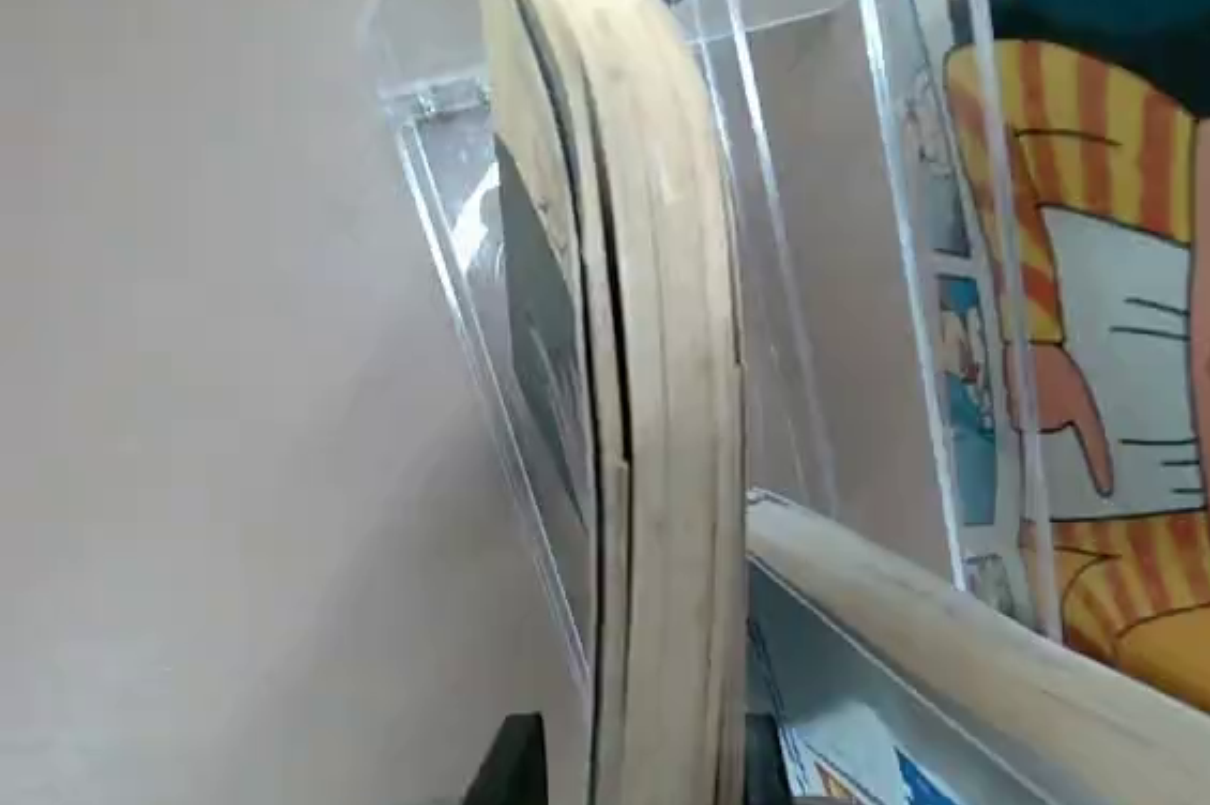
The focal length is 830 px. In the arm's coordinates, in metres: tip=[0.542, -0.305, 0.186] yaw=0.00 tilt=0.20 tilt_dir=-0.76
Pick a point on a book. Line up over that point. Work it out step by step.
Book: at (643, 474)
Going straight down, the gripper lands at: (642, 747)
Error right in the image ≈ -0.003 m
Error up in the image ≈ 0.066 m
Image right, in the arm's axes = (cos(yaw), sin(yaw)) = (cos(0.00), sin(0.00)) = (1.000, 0.000)
Image up, in the arm's axes = (-sin(yaw), cos(yaw)) = (0.000, 1.000)
Move = error right × image right + error up × image up = -0.003 × (1.000, 0.000) + 0.066 × (0.000, 1.000) = (-0.003, 0.066) m
Goal = tip + move = (0.542, -0.305) + (-0.003, 0.066) = (0.539, -0.239) m
Length of the move = √((-0.003)² + 0.066²) = 0.066 m
Lined up to begin with (within 0.02 m)? 0.066 ≥ 0.02, so no
